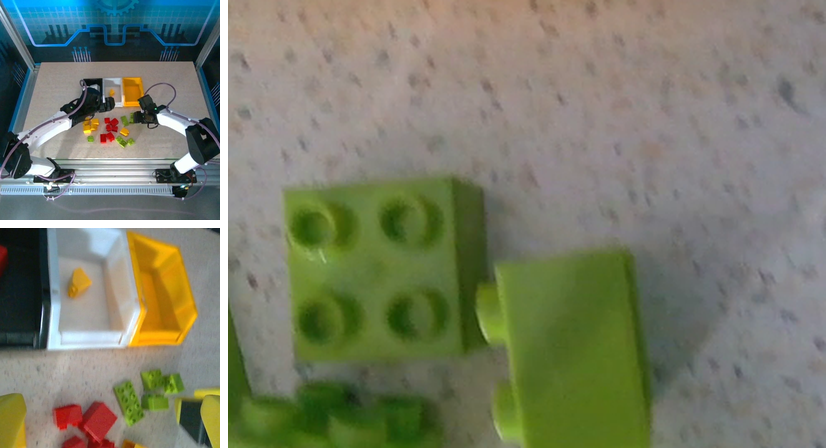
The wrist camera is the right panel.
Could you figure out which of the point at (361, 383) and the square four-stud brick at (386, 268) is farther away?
the point at (361, 383)

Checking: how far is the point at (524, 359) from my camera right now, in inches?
~3.8 in

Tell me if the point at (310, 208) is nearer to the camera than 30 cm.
yes

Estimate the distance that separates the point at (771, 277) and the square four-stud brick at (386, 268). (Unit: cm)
~7.0 cm

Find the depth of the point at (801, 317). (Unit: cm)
~11.7 cm

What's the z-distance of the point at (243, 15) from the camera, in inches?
~5.7 in

